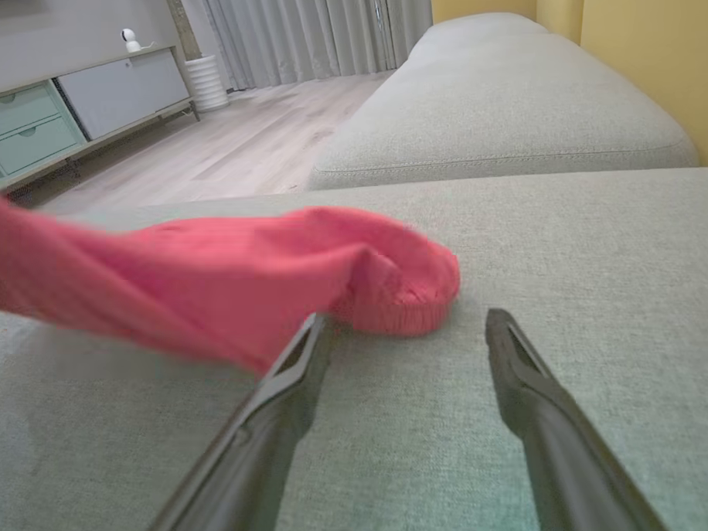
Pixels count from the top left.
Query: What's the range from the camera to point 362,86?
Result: Depth: 295 centimetres.
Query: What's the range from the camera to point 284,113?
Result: Depth: 267 centimetres.
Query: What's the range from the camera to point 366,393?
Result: Depth: 17 centimetres.
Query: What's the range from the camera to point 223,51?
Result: Depth: 374 centimetres.
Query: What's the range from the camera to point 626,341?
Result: Depth: 16 centimetres.
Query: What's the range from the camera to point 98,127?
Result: Depth: 222 centimetres.
